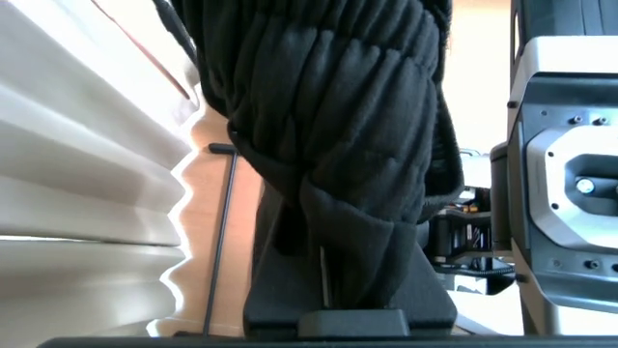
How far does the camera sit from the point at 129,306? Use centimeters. 103.2 cm.
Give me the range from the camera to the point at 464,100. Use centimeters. 139.3 cm.
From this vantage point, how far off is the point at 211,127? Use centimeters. 146.3 cm.
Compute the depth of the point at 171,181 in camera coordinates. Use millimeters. 1274 mm.
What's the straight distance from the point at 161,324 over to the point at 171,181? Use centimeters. 57.5 cm.
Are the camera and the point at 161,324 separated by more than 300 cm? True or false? False.
